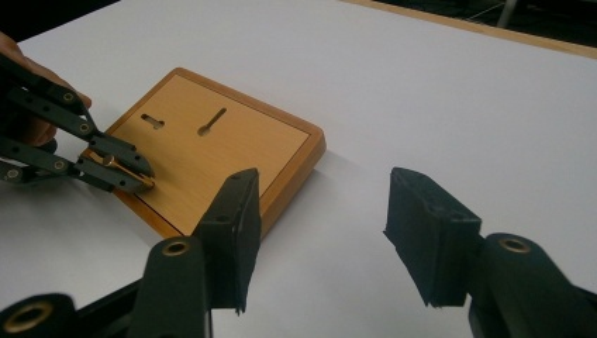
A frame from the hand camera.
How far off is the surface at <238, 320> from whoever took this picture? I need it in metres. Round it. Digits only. 0.18
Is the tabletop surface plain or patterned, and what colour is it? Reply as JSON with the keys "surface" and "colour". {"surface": "plain", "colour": "white"}
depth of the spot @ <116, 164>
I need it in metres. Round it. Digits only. 0.20
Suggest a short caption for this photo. Black grippers around a wooden puzzle box
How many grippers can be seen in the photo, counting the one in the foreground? There are two grippers in the photo.
